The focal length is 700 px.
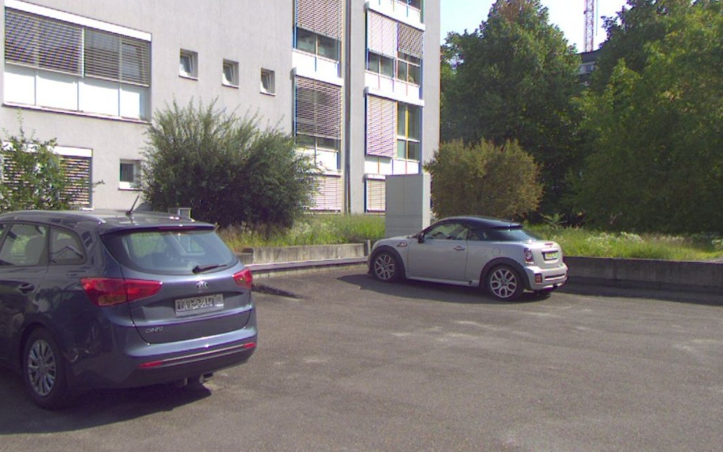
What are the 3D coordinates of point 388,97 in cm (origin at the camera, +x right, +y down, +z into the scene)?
(97, -481, 2751)

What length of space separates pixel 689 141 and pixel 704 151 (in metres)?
0.75

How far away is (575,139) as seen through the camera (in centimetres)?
3899

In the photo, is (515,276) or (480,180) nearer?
(515,276)

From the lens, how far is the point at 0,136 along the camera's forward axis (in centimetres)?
1408

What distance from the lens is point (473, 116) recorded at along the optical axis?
38.8 m

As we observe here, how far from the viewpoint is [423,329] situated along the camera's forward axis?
9083mm

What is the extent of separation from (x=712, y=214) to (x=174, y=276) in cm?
1948

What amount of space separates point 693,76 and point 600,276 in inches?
418

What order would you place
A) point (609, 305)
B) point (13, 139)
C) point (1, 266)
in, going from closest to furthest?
point (1, 266), point (609, 305), point (13, 139)

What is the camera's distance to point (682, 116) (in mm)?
21581

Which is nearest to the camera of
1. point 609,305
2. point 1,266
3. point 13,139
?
point 1,266

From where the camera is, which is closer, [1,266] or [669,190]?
[1,266]

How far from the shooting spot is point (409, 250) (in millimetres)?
13663

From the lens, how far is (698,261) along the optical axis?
1306cm

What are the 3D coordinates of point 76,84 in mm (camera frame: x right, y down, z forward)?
(-6855, -3288, 15866)

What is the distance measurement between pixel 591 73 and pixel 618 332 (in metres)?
32.7

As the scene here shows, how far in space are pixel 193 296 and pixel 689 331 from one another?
271 inches

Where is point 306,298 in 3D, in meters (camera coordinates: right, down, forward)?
(-0.93, 1.16, 11.52)

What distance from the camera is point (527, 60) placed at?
38.1m

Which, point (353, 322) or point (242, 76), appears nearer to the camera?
point (353, 322)

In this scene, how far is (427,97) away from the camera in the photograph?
1187 inches

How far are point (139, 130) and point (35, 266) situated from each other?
12.8 m
